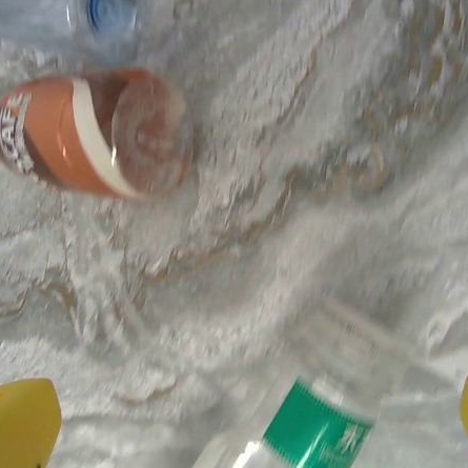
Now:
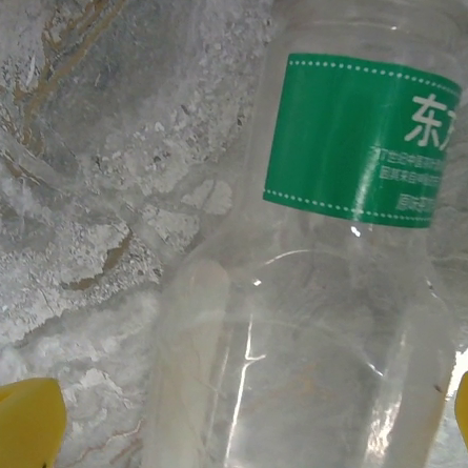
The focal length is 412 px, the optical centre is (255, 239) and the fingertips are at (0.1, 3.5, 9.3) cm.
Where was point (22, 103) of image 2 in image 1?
[142, 279]
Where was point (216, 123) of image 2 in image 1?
[253, 347]
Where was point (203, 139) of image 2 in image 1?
[242, 352]
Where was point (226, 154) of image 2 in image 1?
[252, 368]
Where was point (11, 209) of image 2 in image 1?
[104, 334]
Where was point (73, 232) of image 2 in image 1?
[137, 367]
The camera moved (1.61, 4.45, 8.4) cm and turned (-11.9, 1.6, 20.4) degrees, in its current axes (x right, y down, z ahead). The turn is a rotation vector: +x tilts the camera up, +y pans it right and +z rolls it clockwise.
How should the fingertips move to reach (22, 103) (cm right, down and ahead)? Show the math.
In image 1: (142, 279)
Lens distortion: small
Corrected for the turn = (142, 279) rotated by (11.9, -1.6, -20.4) degrees = (137, 234)
Shift in y = 234 − 103 = 131 px
Pixels from centre = 234 − 239 = -5 px
Depth = (focal length × move down − pixels from centre × move ahead) ÷ shift = (412 × 4.45 − (-5) × 8.4) ÷ 131 = (1833.4 − (-42)) ÷ 131 = 1875.4 ÷ 131 = 14.3 cm
Right of the camera = (x − centre x) × depth ÷ focal length = (22 − 255) × 14.3 ÷ 412 = -8.1 cm
Down from the camera = (y − centre y) × depth ÷ focal length = (103 − 239) × 14.3 ÷ 412 = -4.7 cm
Offset = (right, down, depth) − fingertips = (-8.1, -4.7, 14.3) − (0.1, 3.5, 9.3) = (-8.2, -8.2, 5.0) cm
Between the fingers? no
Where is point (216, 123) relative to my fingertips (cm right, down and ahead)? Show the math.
In image 1: (253, 347)
Lens distortion: small
Corrected for the turn = (253, 347) rotated by (11.9, -1.6, -20.4) degrees = (264, 257)
Shift in y = 257 − 123 = 134 px
Pixels from centre = 257 − 239 = 18 px
Depth = (focal length × move down − pixels from centre × move ahead) ÷ shift = (412 × 4.45 − 18 × 8.4) ÷ 134 = (1833.4 − 151.2) ÷ 134 = 1682.2 ÷ 134 = 12.6 cm
Right of the camera = (x − centre x) × depth ÷ focal length = (216 − 255) × 12.6 ÷ 412 = -1.2 cm
Down from the camera = (y − centre y) × depth ÷ focal length = (123 − 239) × 12.6 ÷ 412 = -3.5 cm
Offset = (right, down, depth) − fingertips = (-1.2, -3.5, 12.6) − (0.1, 3.5, 9.3) = (-1.3, -7.0, 3.3) cm
Between the fingers? no
